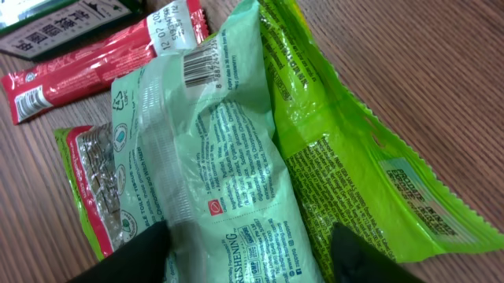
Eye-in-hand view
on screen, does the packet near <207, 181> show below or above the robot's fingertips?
above
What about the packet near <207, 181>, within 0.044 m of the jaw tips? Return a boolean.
true
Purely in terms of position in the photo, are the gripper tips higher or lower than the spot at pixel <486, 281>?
higher
